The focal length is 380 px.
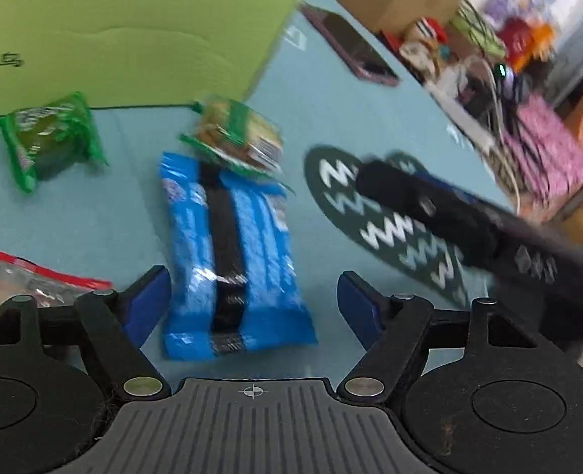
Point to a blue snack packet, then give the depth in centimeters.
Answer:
(230, 256), 15.9 centimeters

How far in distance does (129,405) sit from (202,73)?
20.2cm

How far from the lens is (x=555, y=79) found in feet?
6.466

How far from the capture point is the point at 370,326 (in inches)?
4.45

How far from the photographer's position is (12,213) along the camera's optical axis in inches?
5.48

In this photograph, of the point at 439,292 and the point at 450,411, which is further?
the point at 439,292

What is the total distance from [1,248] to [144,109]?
0.125 meters

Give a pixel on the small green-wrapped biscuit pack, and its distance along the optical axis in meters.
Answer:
(237, 135), 0.184 meters

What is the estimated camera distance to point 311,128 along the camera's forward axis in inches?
11.04

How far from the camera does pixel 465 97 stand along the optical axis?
68.4cm

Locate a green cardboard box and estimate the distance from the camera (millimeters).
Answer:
[63,40], 141 millimeters

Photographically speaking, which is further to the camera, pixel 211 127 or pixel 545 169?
pixel 545 169

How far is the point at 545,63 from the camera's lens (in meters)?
1.398

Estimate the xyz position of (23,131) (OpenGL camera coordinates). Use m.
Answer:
(-0.120, 0.044, -0.133)

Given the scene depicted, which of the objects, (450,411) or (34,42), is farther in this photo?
(34,42)

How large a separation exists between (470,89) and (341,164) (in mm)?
591

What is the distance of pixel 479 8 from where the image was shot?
41.01 inches

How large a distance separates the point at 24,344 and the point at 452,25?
1070mm

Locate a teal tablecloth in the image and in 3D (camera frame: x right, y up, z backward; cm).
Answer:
(109, 216), at (-8.7, 0.8, -16.5)

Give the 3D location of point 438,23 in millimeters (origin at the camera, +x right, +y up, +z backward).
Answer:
(381, 516, -780)

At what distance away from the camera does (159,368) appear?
14.2 cm
